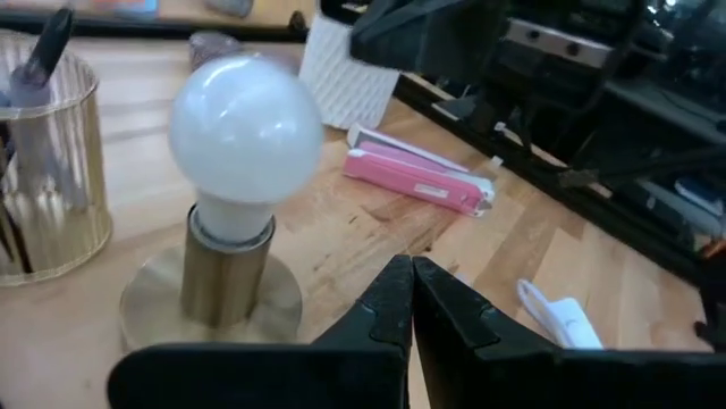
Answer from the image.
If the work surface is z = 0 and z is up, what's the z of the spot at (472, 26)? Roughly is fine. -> Around 19 centimeters.
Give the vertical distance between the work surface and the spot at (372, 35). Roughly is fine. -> Around 17 centimeters.
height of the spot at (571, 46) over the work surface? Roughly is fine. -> Around 20 centimeters.
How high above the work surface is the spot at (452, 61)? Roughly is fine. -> Around 17 centimeters.
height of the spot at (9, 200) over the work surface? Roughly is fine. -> Around 6 centimeters.
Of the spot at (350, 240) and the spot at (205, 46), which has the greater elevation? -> The spot at (205, 46).
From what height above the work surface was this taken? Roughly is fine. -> Around 21 centimeters.
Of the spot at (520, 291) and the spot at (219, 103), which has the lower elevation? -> The spot at (520, 291).
